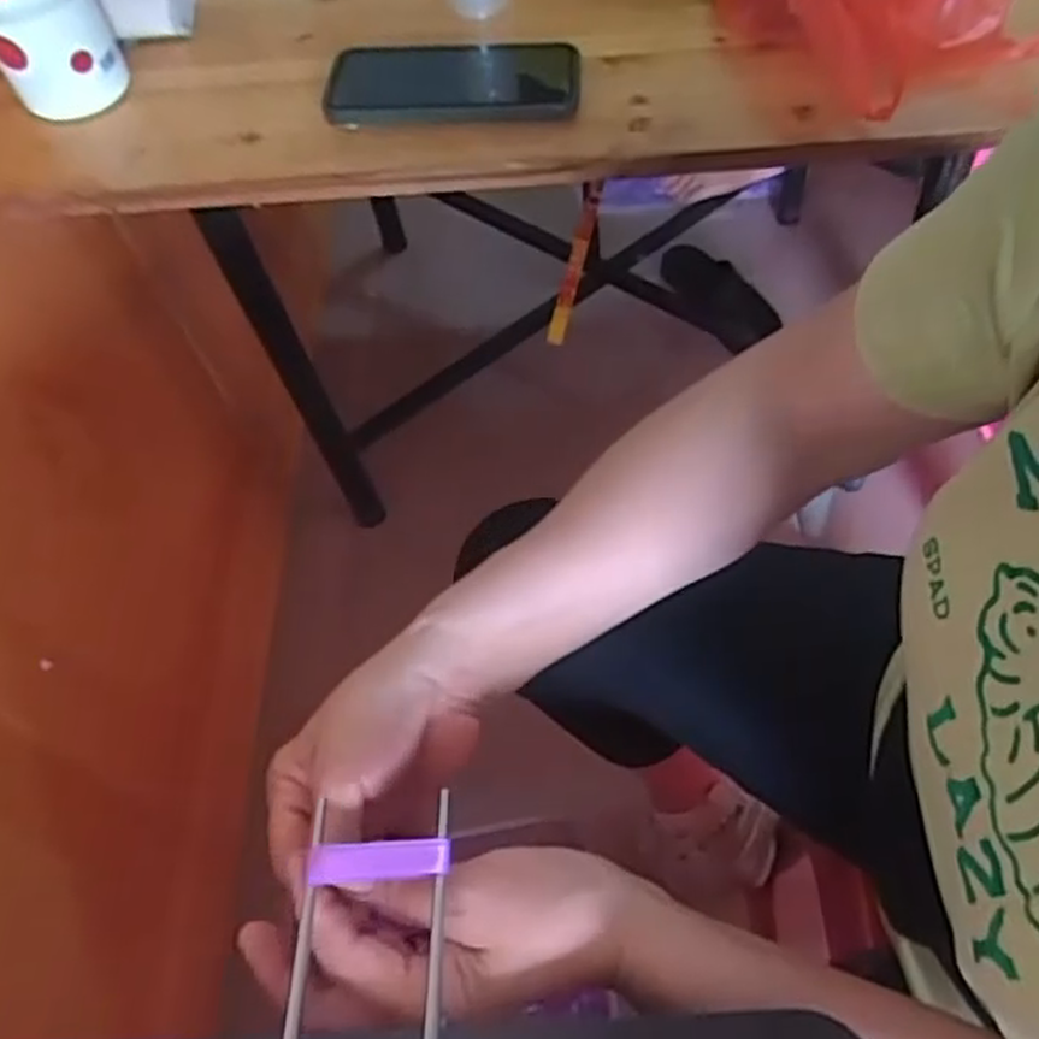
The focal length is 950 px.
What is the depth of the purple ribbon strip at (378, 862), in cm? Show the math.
Endpoints: (307, 866), (450, 858)
Physical span ≈ 5.3 cm
Apparent span = sqrt((450 - 307)^2 + (866 - 858)^2) = 143 px
Distance = focal length * physical span / apparent span = 950 * 5.3 / 143 = 35.2 cm
